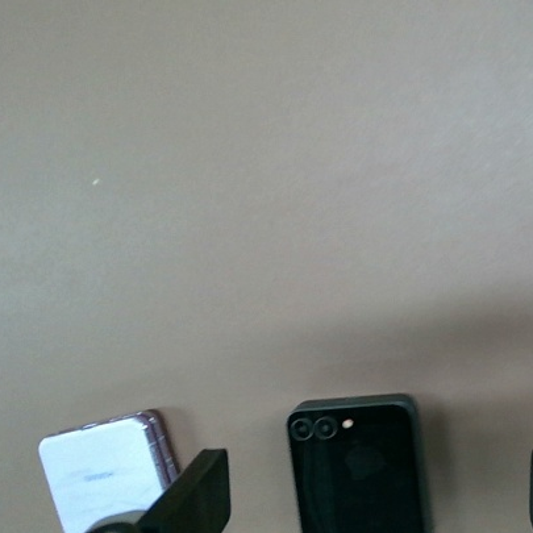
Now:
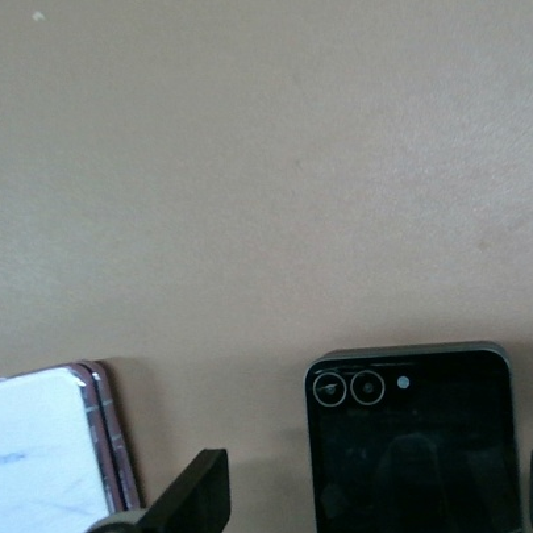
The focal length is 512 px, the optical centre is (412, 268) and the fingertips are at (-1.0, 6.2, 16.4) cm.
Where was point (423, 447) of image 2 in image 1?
[362, 464]
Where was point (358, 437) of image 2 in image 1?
[322, 459]
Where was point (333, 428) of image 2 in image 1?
[306, 453]
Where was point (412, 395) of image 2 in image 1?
[354, 431]
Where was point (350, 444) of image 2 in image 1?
[317, 463]
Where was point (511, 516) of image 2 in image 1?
[416, 506]
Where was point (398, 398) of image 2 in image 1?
[345, 433]
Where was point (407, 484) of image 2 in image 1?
[353, 487]
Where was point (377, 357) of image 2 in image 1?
[330, 408]
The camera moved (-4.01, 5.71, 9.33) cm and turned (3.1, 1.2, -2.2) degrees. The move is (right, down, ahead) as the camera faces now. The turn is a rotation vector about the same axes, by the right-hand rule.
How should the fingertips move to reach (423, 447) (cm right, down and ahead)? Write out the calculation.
In image 1: (362, 464)
Lens distortion: small
Corrected for the turn = (362, 464) rotated by (-3.1, -1.2, 2.2) degrees = (342, 495)
Shift in x = 342 - 423 = -81 px
Pixels from centre = 342 - 412 = -70 px
Depth = (focal length * move right - pixels from centre * move ahead) / shift = (512 * (-4.01) - (-70) * 9.33) / (-81) = (-2053.12 - (-653.1)) / (-81) = -1400.02 / (-81) = 17.3 cm
Right of the camera = (x - centre x) * depth / focal length = (423 - 412) * 17.3 / 512 = 0.4 cm
Down from the camera = (y - centre y) * depth / focal length = (447 - 268) * 17.3 / 512 = 6.0 cm
From the fingertips = (right, down, depth) - fingertips = (0.4, 6.0, 17.3) - (-1.0, 6.2, 16.4) = (1.4, -0.2, 0.9) cm
Would closing now pinch that exact spot? maybe
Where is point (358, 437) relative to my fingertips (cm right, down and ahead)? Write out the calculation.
In image 1: (322, 459)
Lens distortion: small
Corrected for the turn = (322, 459) rotated by (-3.1, -1.2, 2.2) degrees = (301, 488)
Shift in x = 301 - 358 = -57 px
Pixels from centre = 301 - 412 = -111 px
Depth = (focal length * move right - pixels from centre * move ahead) / shift = (512 * (-4.01) - (-111) * 9.33) / (-57) = (-2053.12 - (-1035.63)) / (-57) = -1017.49 / (-57) = 17.9 cm
Right of the camera = (x - centre x) * depth / focal length = (358 - 412) * 17.9 / 512 = -1.9 cm
Down from the camera = (y - centre y) * depth / focal length = (437 - 268) * 17.9 / 512 = 5.9 cm
From the fingertips = (right, down, depth) - fingertips = (-1.9, 5.9, 17.9) - (-1.0, 6.2, 16.4) = (-0.9, -0.3, 1.5) cm
Would closing now pinch that exact spot? maybe
